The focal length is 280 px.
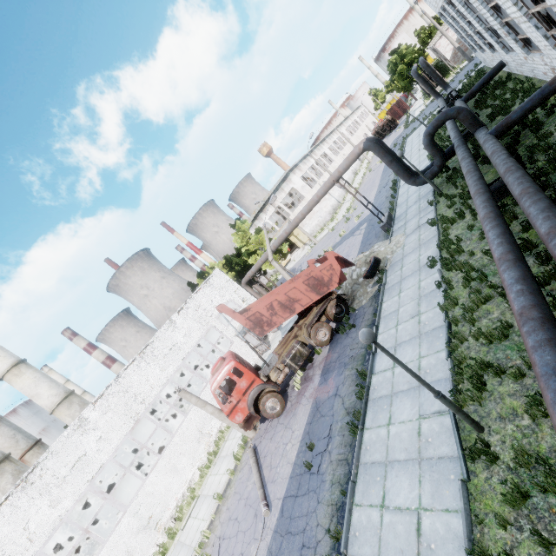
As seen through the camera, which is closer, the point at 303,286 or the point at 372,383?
the point at 372,383

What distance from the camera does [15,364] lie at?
29.7 m

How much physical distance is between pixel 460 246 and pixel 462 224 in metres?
1.92

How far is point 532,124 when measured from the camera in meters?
11.8

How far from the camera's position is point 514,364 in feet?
20.6

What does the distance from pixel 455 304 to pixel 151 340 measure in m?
18.9

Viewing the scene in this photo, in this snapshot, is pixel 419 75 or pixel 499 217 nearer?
pixel 499 217

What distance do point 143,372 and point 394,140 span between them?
48181 mm

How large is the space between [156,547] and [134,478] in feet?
55.7

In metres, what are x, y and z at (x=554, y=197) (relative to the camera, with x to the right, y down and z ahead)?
(8.18, -2.38, 8.22)

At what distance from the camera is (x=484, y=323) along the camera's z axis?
25.1ft

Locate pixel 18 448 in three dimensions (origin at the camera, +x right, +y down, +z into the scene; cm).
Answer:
(-5495, 3617, 5891)

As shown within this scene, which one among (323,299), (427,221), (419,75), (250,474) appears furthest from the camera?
(419,75)

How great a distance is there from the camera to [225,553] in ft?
33.5

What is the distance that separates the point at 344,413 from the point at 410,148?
31.3 meters

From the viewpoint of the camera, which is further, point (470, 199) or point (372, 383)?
point (470, 199)

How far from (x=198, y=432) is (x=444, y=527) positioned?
1672cm

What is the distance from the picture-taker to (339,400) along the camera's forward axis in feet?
35.2

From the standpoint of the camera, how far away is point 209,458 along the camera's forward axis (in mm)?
17391

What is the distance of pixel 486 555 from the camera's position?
13.8 feet

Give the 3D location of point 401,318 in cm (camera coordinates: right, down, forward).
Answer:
(488, 159, 1095)

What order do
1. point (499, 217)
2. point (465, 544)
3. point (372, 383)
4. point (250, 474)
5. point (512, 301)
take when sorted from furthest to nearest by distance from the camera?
point (250, 474)
point (372, 383)
point (499, 217)
point (512, 301)
point (465, 544)

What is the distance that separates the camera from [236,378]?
13391mm
